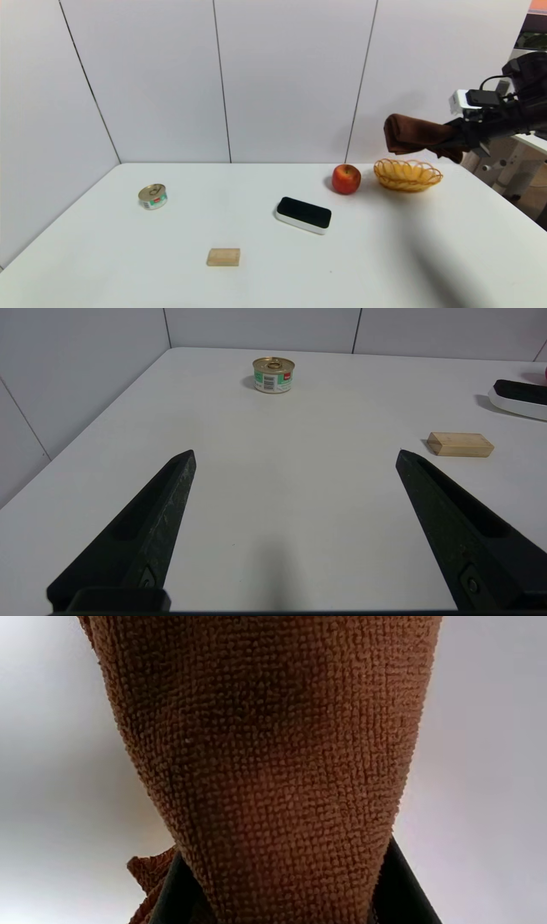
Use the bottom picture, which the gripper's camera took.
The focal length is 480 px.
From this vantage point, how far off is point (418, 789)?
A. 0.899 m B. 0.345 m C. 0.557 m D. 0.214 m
B

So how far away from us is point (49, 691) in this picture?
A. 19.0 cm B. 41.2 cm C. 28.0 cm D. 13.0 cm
C

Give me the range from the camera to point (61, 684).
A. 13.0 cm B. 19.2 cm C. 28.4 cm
C

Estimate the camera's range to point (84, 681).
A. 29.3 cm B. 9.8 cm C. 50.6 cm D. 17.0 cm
A

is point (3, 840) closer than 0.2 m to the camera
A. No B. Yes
A

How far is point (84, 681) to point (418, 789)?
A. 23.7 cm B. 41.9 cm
A

